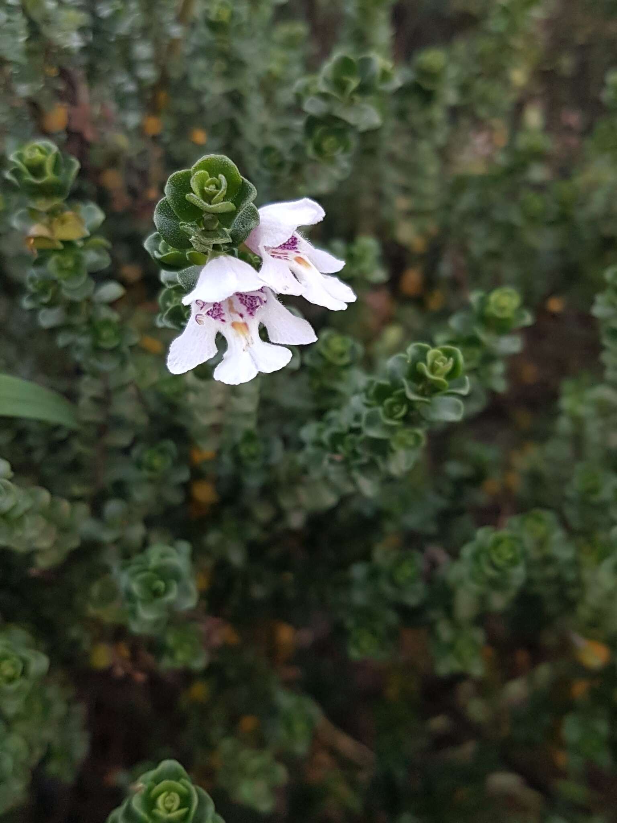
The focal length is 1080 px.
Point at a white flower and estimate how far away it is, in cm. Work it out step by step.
Pixel: (238, 334)
Edge pixels: (172, 344), (310, 326)
Apparent size = sqrt((310 - 172)^2 + (344 - 326)^2) = 139 px
Real size: about 1.8 cm
Depth = focal length * real size / apparent size = 1080 * 1.8 / 139 = 14.0 cm
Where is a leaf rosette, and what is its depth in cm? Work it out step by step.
Pixel: (206, 207)
Edge pixels: (146, 247), (248, 180)
Apparent size = sqrt((248 - 146)^2 + (247 - 180)^2) = 122 px
Real size: about 1.5 cm
Depth = focal length * real size / apparent size = 1080 * 1.5 / 122 = 13.3 cm
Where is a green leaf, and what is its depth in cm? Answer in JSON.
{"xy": [180, 194], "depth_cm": 13.3}
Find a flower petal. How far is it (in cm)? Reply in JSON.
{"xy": [223, 280], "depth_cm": 13.1}
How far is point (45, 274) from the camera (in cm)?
17.6
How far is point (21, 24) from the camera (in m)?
0.18
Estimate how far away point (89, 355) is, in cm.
18.5
